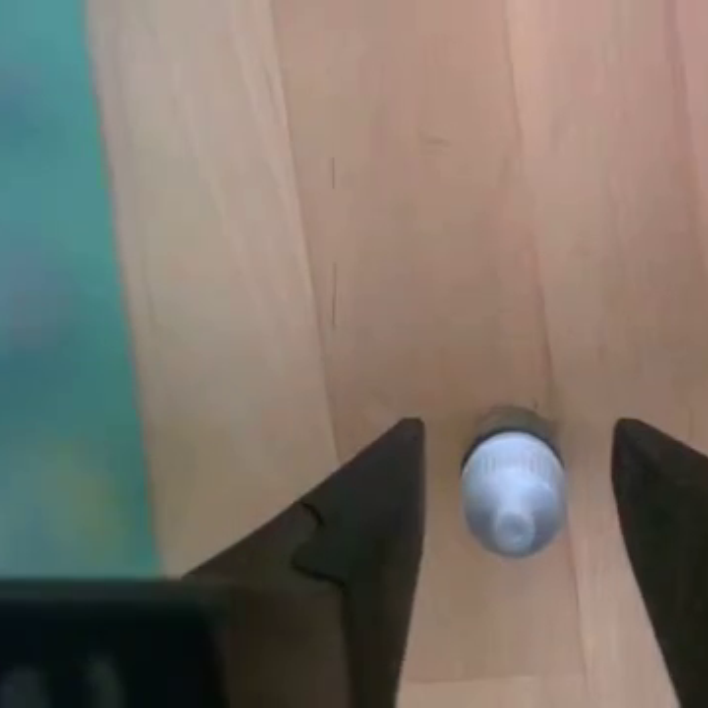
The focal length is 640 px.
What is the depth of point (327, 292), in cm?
13.8
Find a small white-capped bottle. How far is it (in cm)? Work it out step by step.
Position in the image: (514, 469)
Edges: (463, 482), (565, 482)
Span in pixels = 565 - 463 = 102 px
True span ≈ 1.6 cm
Depth = focal length · true span / span in pixels = 640 · 1.6 / 102 = 10.0 cm
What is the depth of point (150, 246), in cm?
14.1
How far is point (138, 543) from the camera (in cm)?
14.7
